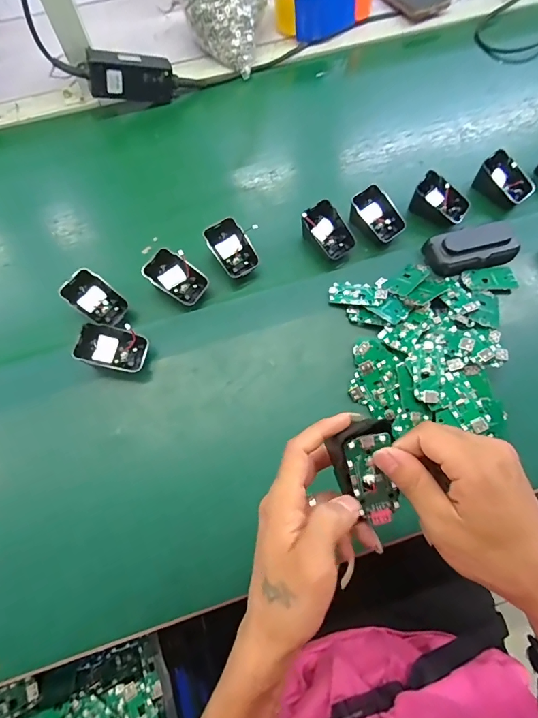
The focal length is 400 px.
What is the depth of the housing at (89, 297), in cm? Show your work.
Opposite edges: (70, 277), (120, 321)
True span ≈ 7.6 cm
Span in the image = √((120 - 70)² + (321 - 277)²) = 67 px
Distance = focal length × true span / span in the image = 400 × 7.6 / 67 = 45.4 cm
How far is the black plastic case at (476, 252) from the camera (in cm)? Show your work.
Opposite edges: (424, 260), (517, 239)
True span ≈ 11.3 cm
Span in the image = √((517 - 424)² + (260 - 239)²) = 95 px
Distance = focal length × true span / span in the image = 400 × 11.3 / 95 = 47.6 cm
